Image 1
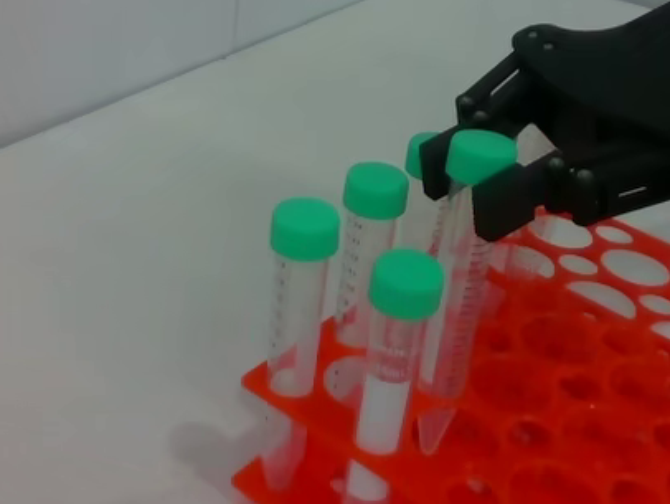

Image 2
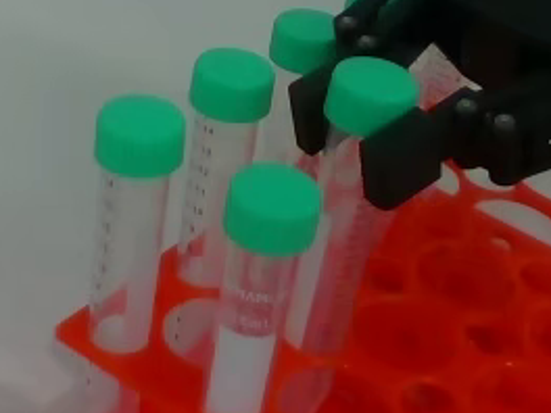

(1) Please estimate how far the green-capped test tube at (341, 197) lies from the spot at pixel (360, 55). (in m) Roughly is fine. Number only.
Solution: 0.04
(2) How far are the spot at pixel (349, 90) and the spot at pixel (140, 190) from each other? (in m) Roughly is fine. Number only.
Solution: 0.05
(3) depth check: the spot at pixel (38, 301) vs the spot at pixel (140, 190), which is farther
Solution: spot at pixel (38, 301)
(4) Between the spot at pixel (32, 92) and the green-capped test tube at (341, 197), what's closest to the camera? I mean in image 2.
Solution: green-capped test tube at (341, 197)
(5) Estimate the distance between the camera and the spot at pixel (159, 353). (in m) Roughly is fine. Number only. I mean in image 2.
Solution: 0.32
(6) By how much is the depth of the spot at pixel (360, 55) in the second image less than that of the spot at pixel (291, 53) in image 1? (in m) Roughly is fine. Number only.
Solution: 0.37
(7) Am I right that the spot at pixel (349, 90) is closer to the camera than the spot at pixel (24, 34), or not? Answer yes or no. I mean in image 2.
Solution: Yes.
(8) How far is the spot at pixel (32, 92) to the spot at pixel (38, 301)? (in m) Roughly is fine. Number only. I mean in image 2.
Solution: 0.13
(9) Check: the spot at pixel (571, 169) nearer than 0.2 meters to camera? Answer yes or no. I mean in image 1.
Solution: No.
